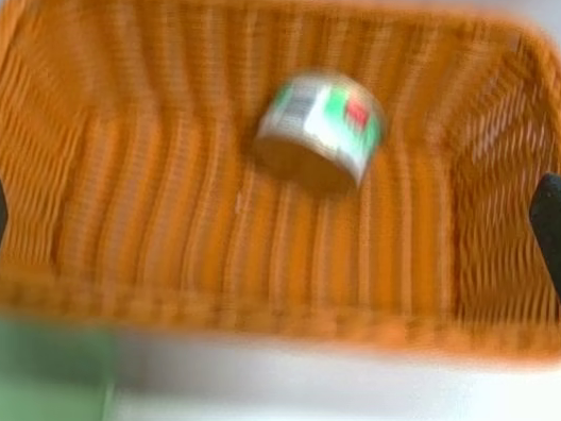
The real width of the small tin can is roughly 6 centimetres.
